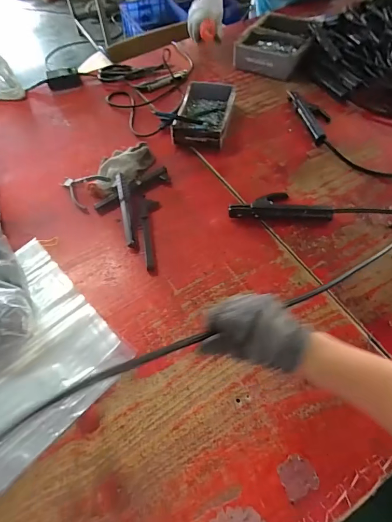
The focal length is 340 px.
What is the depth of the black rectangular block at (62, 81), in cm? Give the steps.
Opposite edges: (47, 82), (80, 76)
Actual size ~ 10.0 cm
Apparent size = sqrt((80 - 47)**2 + (82 - 76)**2) = 34 px
Depth = focal length * actual size / apparent size = 340 * 10.0 / 34 = 100.0 cm
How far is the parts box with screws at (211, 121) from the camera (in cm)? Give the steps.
Opposite edges: (215, 82), (216, 147)
Actual size ~ 16.2 cm
Apparent size = sqrt((216 - 215)**2 + (147 - 82)**2) = 65 px
Depth = focal length * actual size / apparent size = 340 * 16.2 / 65 = 84.7 cm
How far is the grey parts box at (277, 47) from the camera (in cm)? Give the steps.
Opposite edges: (233, 46), (310, 46)
Actual size ~ 22.9 cm
Apparent size = 310 - 233 = 77 px
Depth = focal length * actual size / apparent size = 340 * 22.9 / 77 = 101.1 cm
